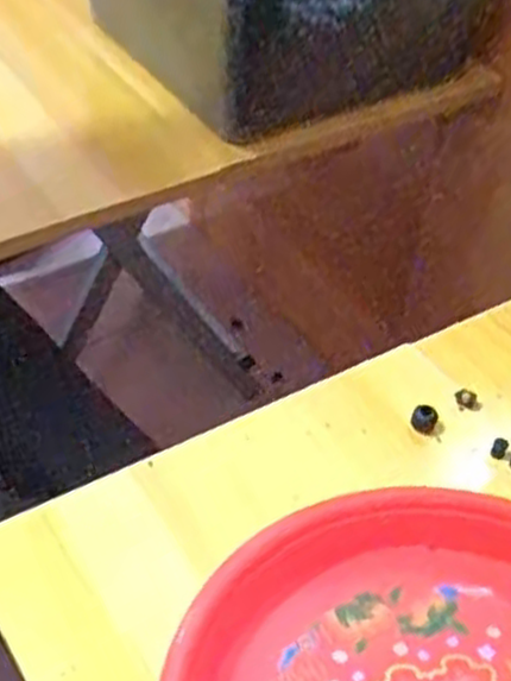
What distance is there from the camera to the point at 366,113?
0.814 m

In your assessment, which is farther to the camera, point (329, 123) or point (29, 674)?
point (329, 123)

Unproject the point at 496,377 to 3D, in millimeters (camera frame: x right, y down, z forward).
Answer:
(146, 24, 552)

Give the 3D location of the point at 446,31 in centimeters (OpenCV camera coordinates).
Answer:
(16.0, -25.7, 80.2)

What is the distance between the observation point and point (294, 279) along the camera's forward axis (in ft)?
3.753

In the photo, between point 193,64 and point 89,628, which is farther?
point 193,64

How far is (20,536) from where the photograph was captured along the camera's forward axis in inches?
17.94

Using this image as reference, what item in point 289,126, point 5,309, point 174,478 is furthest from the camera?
point 5,309

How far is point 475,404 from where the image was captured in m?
0.535

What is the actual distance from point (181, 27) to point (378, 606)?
51.9cm

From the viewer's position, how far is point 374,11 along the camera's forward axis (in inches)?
28.47

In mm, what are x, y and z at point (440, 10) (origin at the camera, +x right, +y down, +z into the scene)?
(149, -265, 775)

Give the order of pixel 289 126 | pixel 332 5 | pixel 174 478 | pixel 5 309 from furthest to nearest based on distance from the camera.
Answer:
pixel 5 309 → pixel 289 126 → pixel 332 5 → pixel 174 478

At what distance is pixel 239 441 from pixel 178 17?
0.404 metres

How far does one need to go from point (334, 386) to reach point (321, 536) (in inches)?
4.86

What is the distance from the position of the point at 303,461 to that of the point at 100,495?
12.0cm

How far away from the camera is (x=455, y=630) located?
420 mm

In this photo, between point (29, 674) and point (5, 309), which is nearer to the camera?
point (29, 674)

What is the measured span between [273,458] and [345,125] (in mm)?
403

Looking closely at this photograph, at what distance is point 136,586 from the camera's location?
1.584ft

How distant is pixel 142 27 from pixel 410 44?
23.4cm

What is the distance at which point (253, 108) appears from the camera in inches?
29.37

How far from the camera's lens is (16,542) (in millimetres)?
454
